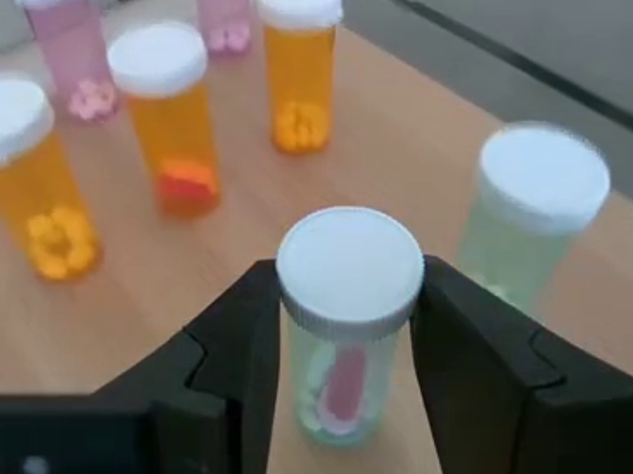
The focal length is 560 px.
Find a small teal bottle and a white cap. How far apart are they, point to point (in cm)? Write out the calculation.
Small teal bottle: at (543, 179), depth ~ 11.8 cm
White cap: at (351, 253), depth ~ 10.2 cm
Difference in the image plane ~ 4.4 cm
Depth difference = 11.8 - 10.2 = 1.6 cm
Distance = sqrt(difference in the image plane**2 + depth difference**2) = sqrt(4.4**2 + 1.6**2) = 4.7 cm
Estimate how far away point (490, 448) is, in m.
0.07
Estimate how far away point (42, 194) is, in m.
0.15
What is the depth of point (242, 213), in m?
0.19
